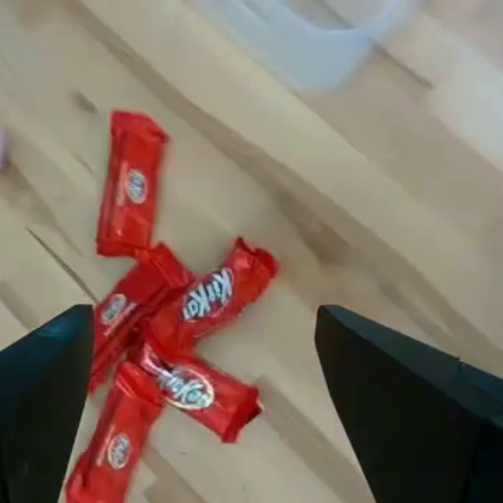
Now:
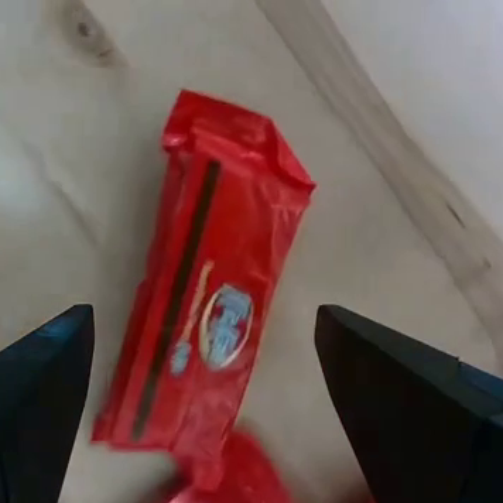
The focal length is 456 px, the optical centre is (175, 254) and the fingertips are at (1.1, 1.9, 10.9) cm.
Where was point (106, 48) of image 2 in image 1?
[91, 106]
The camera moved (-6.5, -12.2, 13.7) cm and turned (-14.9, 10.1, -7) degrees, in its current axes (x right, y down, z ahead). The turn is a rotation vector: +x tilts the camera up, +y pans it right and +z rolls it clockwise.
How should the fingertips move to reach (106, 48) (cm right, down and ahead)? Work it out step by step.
In image 1: (91, 106)
Lens distortion: small
Without the rotation = (91, 106) rotated by (14.9, -10.1, 7) degrees = (16, -70)
Parallax in y = -70 - 48 = -118 px
Pixels from centre = -70 - 254 = -324 px
Depth = (focal length · move down - pixels from centre · move ahead) / parallax = (456 · (-12.2) - (-324) · 13.7) / (-118) = (-5563.2 - (-4438.8)) / (-118) = -1124.4 / (-118) = 9.5 cm
Right of the camera = (x - centre x) · depth / focal length = (106 - 175) · 9.5 / 456 = -1.4 cm
Down from the camera = (y - centre y) · depth / focal length = (48 - 254) · 9.5 / 456 = -4.3 cm
Offset = (right, down, depth) - fingertips = (-1.4, -4.3, 9.5) - (1.1, 1.9, 10.9) = (-2.5, -6.2, -1.4) cm
Between the fingers? no
